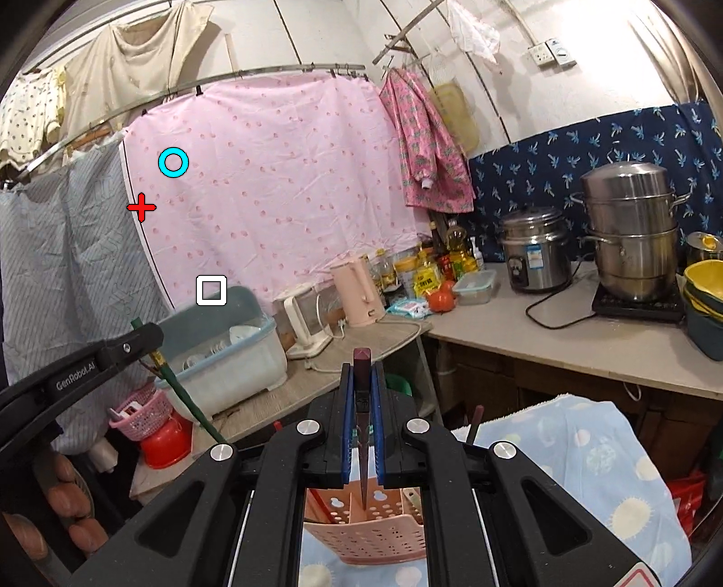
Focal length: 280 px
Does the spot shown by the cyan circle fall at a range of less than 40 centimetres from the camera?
No.
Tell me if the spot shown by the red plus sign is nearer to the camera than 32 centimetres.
No.
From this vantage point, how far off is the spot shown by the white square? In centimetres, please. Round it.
89 centimetres.
